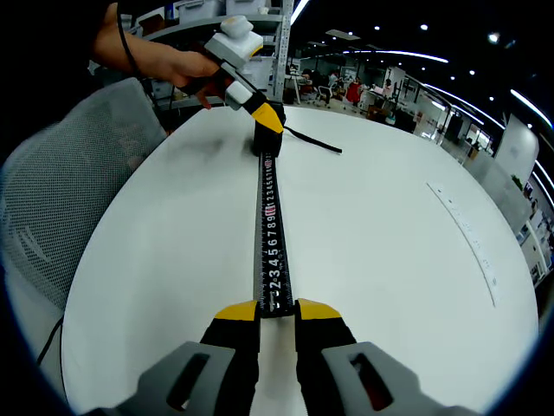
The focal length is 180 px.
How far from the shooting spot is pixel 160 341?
3.69 inches

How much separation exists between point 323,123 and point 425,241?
422mm

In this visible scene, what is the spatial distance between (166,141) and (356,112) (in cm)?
486.3

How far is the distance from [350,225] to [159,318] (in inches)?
8.36

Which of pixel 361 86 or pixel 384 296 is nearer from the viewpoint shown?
pixel 384 296

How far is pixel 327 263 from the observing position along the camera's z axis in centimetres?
16.2

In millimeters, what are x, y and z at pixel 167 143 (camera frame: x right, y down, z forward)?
(-247, -156, 323)

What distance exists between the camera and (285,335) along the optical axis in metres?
0.114

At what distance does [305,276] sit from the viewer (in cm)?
15.2

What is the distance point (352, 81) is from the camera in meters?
3.931

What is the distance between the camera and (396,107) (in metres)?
3.468

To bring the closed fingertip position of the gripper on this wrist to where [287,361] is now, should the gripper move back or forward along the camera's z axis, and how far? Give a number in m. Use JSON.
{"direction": "back", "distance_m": 0.026}

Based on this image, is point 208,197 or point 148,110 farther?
point 148,110

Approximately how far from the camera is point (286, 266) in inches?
5.61

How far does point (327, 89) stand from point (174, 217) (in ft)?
15.483

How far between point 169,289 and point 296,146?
307mm

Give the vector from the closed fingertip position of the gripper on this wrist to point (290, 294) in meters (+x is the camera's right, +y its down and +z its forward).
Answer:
(0.003, -0.003, 0.001)

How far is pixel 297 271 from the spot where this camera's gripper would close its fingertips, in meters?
0.033

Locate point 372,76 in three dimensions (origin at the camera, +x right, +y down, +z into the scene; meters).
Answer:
(2.832, -4.240, 3.883)

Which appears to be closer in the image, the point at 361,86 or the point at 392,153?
the point at 392,153

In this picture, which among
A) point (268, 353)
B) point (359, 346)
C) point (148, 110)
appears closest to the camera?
point (359, 346)

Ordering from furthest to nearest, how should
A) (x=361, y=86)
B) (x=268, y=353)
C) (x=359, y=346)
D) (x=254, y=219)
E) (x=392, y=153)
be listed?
(x=361, y=86) → (x=392, y=153) → (x=254, y=219) → (x=268, y=353) → (x=359, y=346)

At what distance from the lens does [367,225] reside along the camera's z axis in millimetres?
201

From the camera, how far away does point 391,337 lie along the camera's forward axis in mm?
110

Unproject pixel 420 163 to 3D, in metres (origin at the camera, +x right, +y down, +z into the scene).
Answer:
(0.396, -0.146, 0.392)

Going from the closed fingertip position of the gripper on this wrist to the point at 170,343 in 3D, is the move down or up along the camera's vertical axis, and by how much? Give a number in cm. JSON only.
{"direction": "down", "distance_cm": 3.6}

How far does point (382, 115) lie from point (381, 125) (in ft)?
13.731
